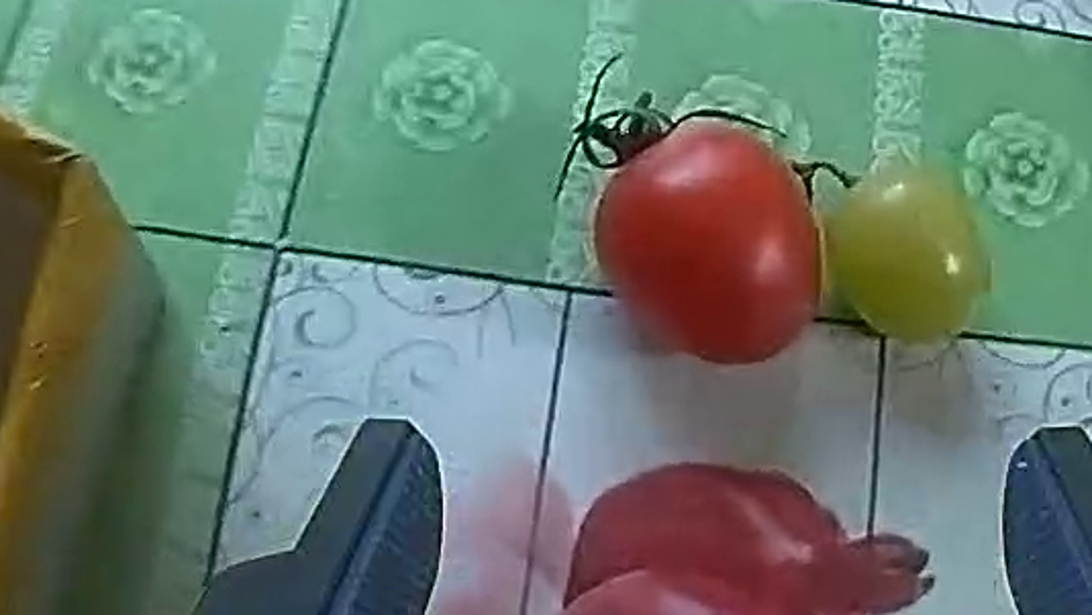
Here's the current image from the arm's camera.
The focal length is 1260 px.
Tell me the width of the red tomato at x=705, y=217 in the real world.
30 mm

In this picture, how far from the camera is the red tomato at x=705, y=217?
172 mm

